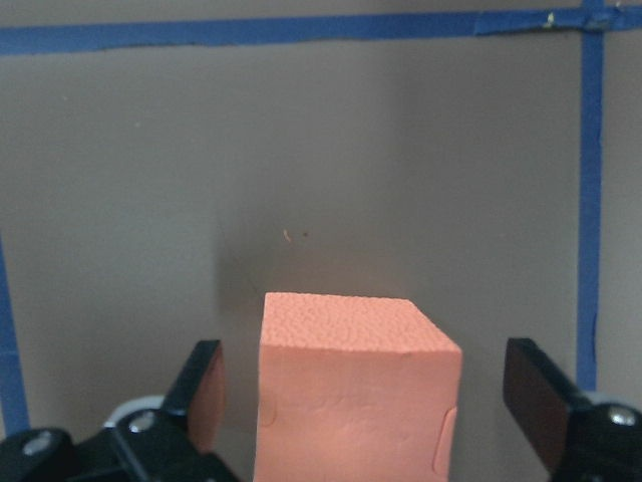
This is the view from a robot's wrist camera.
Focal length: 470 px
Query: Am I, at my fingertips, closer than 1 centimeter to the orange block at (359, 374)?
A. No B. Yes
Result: A.
